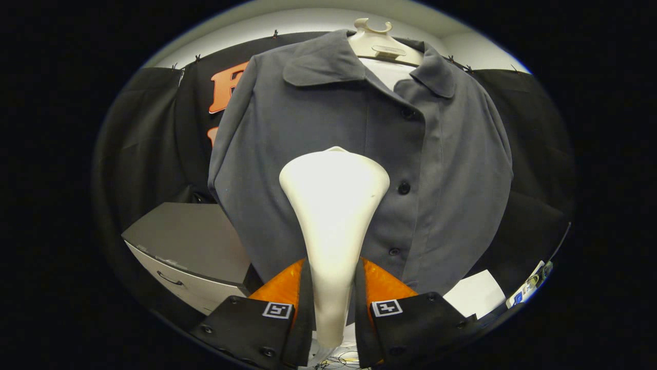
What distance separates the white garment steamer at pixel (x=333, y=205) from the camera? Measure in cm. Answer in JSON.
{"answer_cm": 12.8}
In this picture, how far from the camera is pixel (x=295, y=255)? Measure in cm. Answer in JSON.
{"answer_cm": 18.5}
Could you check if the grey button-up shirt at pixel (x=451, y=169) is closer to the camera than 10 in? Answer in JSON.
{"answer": true}
